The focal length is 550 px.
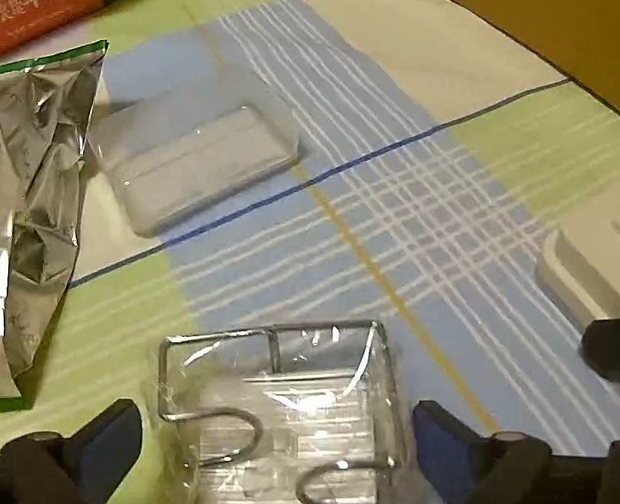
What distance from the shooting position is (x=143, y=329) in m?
0.205

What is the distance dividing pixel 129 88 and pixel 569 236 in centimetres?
25.2

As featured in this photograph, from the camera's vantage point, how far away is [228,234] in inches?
9.15

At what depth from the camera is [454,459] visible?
111 millimetres

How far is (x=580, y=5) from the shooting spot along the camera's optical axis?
25.2cm

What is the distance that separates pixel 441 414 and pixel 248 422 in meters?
0.053

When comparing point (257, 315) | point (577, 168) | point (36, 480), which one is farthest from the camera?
point (577, 168)

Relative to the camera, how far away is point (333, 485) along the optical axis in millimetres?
136

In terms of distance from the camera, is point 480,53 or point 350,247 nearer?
point 350,247

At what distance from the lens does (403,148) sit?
10.15 inches

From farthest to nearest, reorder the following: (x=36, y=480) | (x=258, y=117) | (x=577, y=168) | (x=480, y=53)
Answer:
(x=480, y=53) → (x=258, y=117) → (x=577, y=168) → (x=36, y=480)

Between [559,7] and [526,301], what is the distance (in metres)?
0.179

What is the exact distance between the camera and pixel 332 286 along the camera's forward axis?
21.2cm

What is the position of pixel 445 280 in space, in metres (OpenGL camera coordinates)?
(0.053, -0.011, -0.210)

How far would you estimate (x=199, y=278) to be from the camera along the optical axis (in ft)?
0.718

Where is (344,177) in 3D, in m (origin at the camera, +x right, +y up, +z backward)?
(0.015, 0.034, -0.248)

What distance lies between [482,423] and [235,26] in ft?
0.943

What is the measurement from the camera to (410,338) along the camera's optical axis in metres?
0.195

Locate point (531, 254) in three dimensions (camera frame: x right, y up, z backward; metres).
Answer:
(0.090, -0.001, -0.214)

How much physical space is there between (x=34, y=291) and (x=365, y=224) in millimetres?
138

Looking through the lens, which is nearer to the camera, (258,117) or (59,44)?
(258,117)

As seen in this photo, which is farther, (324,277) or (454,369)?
(324,277)

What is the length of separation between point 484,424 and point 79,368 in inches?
5.85
